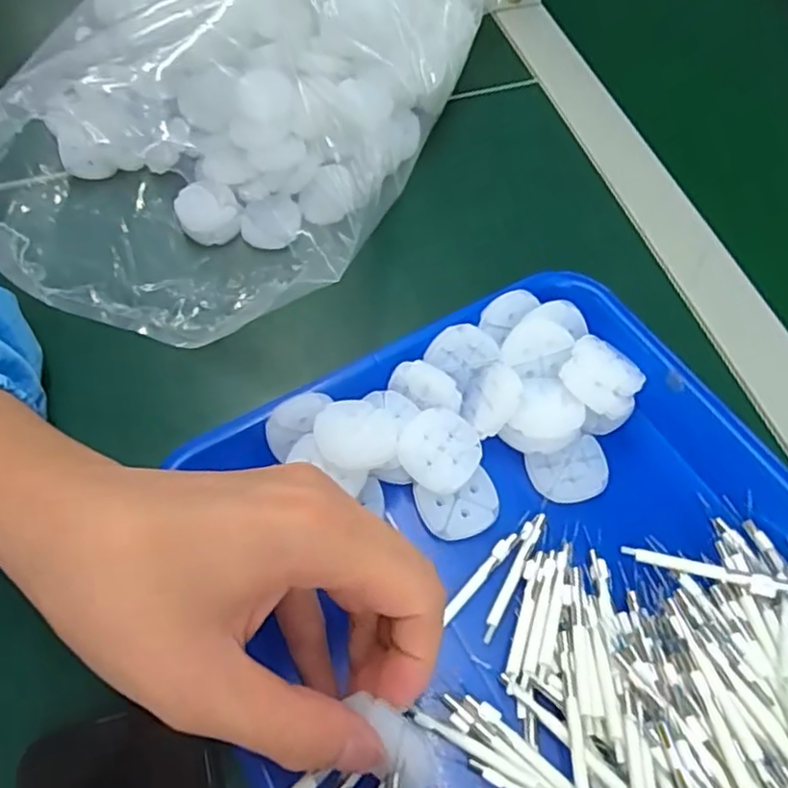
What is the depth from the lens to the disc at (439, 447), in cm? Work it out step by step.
Edge pixels: (441, 408), (441, 496)
Physical span parallel to the image plane ~ 3.8 cm
Span in the image = 496 - 408 = 88 px
Focal length ~ 650 px
Depth = focal length * physical span / span in the image = 650 * 3.8 / 88 = 28.1 cm
